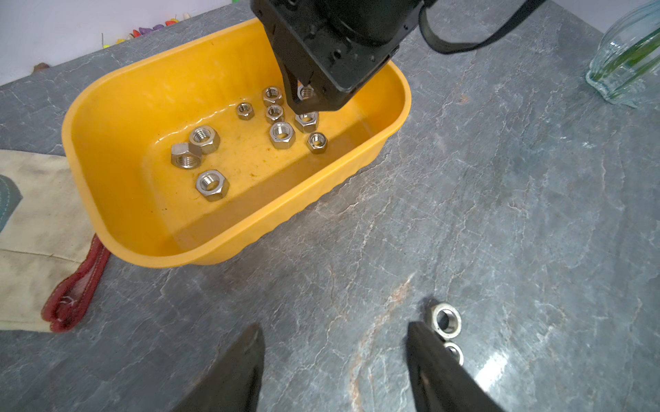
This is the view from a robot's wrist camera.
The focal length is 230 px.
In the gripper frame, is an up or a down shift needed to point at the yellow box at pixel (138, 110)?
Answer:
Move up.
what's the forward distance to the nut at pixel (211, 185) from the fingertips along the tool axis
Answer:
13.9 centimeters ahead.
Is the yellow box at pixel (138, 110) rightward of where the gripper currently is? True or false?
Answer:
false
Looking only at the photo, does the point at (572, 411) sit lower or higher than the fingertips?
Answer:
In the photo, the point at (572, 411) appears lower than the fingertips.
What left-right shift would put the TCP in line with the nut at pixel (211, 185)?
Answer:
From here, 11.3 centimeters to the left.
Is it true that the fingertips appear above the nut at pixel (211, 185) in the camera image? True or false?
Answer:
False.
